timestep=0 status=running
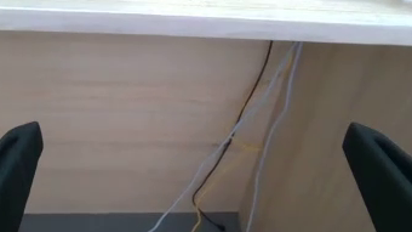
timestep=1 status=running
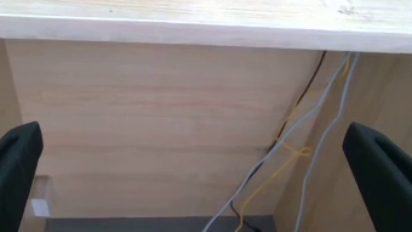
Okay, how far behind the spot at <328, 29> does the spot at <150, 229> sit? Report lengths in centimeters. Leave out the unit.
92.3
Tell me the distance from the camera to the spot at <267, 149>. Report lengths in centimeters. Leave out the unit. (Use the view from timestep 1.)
112.4
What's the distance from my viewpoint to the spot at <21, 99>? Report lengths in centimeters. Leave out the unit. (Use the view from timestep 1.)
88.3
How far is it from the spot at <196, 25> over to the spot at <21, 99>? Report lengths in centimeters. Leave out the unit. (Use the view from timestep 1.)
74.1
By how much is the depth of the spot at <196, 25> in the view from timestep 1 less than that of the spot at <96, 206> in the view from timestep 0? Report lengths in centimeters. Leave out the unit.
96.1
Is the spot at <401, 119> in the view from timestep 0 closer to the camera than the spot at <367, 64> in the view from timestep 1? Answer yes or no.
yes
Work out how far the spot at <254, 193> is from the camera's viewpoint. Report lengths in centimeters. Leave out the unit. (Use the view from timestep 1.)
124.2
